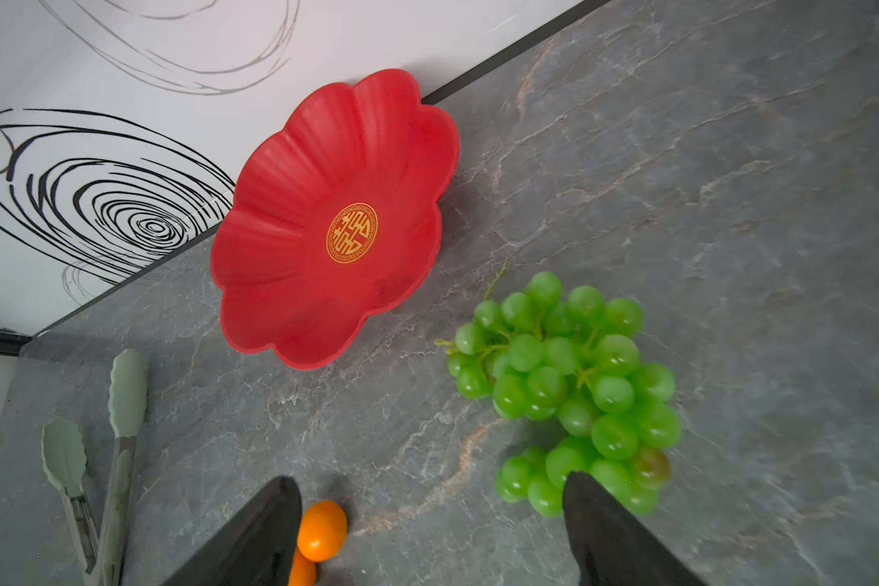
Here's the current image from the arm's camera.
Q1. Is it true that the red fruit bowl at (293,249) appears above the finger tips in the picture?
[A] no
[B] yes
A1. [B] yes

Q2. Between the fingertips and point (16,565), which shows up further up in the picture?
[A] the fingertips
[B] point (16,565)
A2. [A] the fingertips

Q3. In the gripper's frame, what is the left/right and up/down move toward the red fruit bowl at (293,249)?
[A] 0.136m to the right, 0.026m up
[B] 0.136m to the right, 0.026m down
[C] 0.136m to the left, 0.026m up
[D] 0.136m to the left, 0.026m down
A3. [D] 0.136m to the left, 0.026m down

